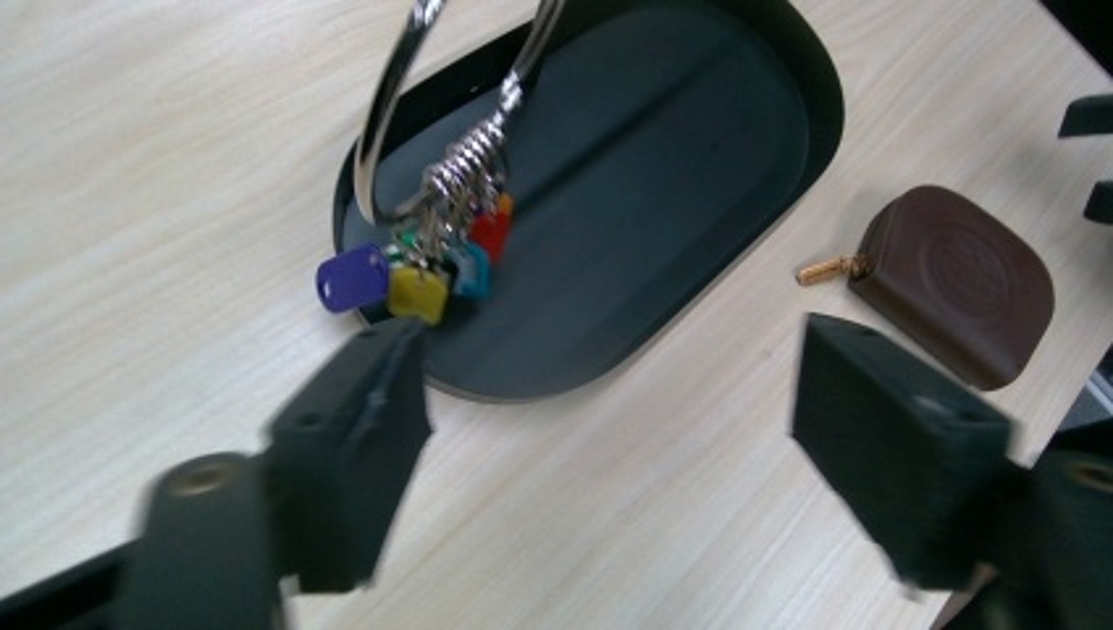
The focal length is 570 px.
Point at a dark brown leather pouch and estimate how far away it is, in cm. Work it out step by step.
Position in the image: (948, 274)
Opposite edges: (877, 216), (1036, 345)
Size in the image = √((1036 − 877)² + (345 − 216)²) = 205 px
Actual size ≈ 10.8 cm
Depth = focal length × actual size ÷ size in the image = 570 × 10.8 ÷ 205 = 30.0 cm
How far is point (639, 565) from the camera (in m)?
0.25
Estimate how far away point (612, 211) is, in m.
0.29
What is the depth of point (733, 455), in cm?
27.5
